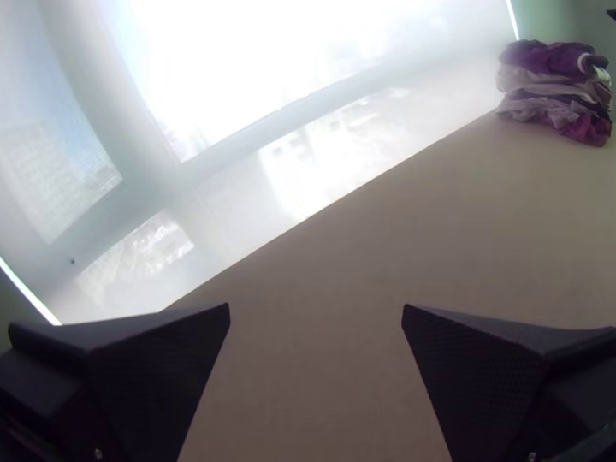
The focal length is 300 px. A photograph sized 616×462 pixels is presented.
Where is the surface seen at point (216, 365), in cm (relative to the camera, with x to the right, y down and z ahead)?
(-14.1, 20.4, 40.1)

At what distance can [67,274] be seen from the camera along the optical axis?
0.574 meters

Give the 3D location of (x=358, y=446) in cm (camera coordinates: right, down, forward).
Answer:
(5.1, 21.9, 24.0)

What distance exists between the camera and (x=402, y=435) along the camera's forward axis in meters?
0.233

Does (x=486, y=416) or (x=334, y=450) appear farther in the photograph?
(x=334, y=450)

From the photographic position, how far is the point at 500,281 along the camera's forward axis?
1.041ft

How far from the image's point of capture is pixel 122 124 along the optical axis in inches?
20.08

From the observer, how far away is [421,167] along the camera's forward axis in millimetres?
602

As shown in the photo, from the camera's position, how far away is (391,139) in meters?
0.745

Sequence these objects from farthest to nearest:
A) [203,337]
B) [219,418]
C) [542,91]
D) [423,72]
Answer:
1. [423,72]
2. [542,91]
3. [219,418]
4. [203,337]

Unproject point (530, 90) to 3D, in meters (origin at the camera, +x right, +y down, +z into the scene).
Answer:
(0.564, -0.365, 0.533)

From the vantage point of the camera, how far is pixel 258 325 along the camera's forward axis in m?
0.436

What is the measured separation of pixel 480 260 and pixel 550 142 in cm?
40.7

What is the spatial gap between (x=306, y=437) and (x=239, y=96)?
0.623 meters

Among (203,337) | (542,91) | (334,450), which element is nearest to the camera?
(203,337)

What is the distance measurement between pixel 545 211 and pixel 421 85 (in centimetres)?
51.9

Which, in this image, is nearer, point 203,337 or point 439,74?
point 203,337

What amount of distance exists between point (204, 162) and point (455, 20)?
0.847 meters

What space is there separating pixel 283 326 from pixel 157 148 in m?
0.453

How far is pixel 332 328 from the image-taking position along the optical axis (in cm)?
37.8

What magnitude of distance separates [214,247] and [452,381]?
68.8 cm

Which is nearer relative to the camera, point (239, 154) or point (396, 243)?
point (396, 243)

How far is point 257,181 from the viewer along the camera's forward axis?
67.4 centimetres
